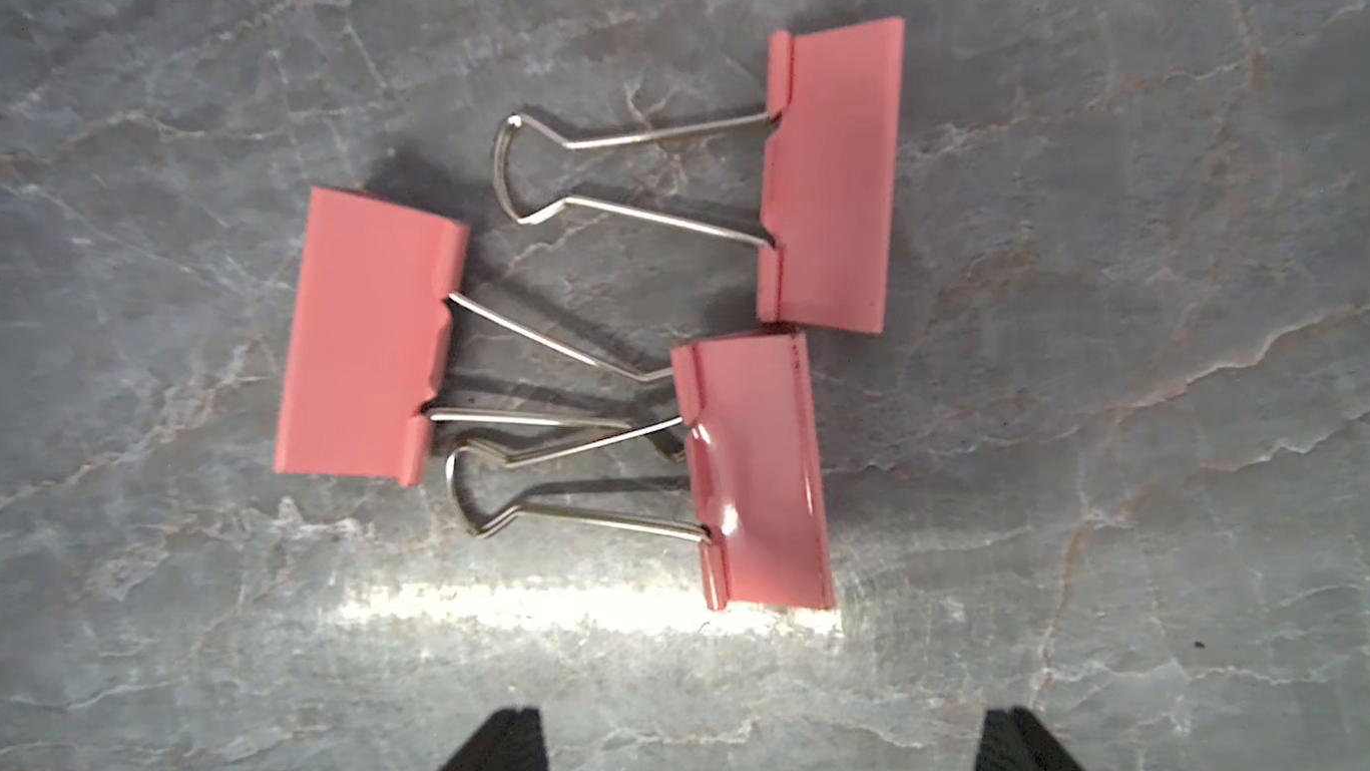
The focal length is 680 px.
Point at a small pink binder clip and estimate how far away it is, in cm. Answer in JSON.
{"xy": [834, 70], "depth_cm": 12.1}
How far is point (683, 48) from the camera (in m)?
0.13
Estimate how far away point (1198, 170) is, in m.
0.14
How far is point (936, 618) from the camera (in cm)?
15.0
